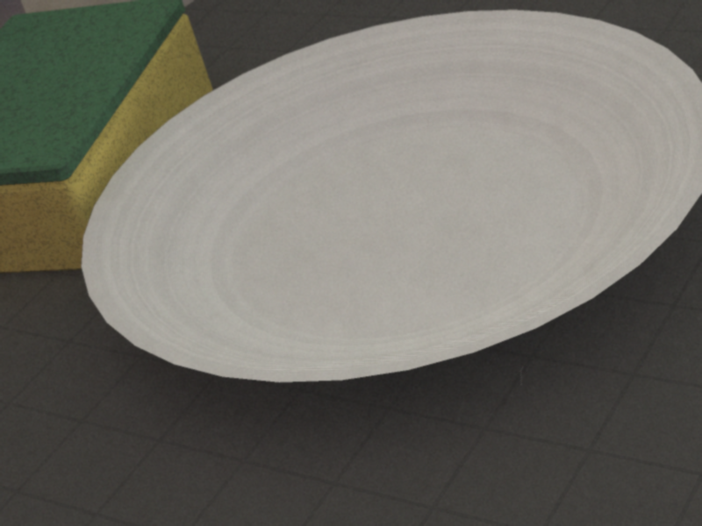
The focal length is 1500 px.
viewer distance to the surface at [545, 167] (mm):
444
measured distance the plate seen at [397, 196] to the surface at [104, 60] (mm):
115
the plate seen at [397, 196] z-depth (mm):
451
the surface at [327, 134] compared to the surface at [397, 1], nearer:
surface at [327, 134]
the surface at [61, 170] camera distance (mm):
444
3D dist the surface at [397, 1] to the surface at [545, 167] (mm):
150
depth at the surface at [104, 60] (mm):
494
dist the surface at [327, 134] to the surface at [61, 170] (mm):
89
